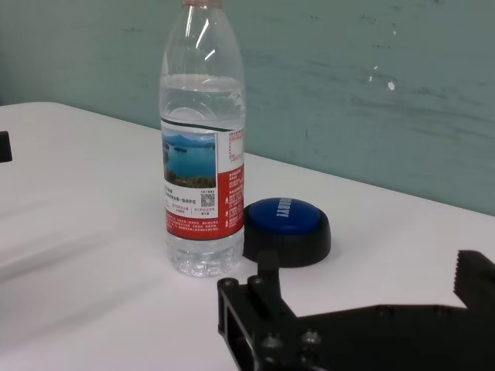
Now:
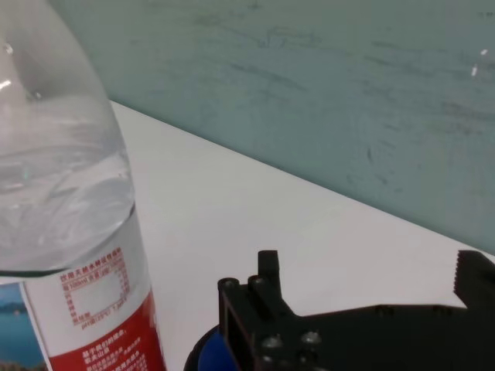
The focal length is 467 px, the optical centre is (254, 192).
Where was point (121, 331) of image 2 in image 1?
[240, 170]
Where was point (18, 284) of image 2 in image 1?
[214, 133]
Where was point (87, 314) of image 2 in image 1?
[233, 155]
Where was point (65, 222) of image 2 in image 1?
[233, 109]
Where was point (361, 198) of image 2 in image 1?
[299, 164]
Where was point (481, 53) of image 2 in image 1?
[374, 68]
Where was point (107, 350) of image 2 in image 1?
[236, 176]
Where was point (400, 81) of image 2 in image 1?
[326, 85]
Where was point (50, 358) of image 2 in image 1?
[218, 173]
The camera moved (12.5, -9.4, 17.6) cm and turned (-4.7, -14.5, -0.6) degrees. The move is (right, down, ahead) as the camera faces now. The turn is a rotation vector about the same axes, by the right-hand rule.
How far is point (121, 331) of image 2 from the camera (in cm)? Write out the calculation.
Match in image 1: (240, 170)
Lens distortion: small
With the camera's turn undone = (240, 170) rotated by (4.7, 14.5, 0.6) degrees = (361, 131)
Parallax in x = 361 - 121 = 240 px
Pixels from centre = 361 - 254 = 107 px
Depth = (focal length * move right - pixels from centre * move ahead) / parallax = (467 * 12.5 - 107 * 17.6) / 240 = (5837.5 - 1883.2) / 240 = 3954.3 / 240 = 16.5 cm
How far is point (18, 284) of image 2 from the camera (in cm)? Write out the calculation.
Match in image 1: (214, 133)
Lens distortion: small
With the camera's turn undone = (214, 133) rotated by (4.7, 14.5, 0.6) degrees = (334, 93)
Parallax in x = 334 - 18 = 316 px
Pixels from centre = 334 - 254 = 80 px
Depth = (focal length * move right - pixels from centre * move ahead) / parallax = (467 * 12.5 - 80 * 17.6) / 316 = (5837.5 - 1408) / 316 = 4429.5 / 316 = 14.0 cm
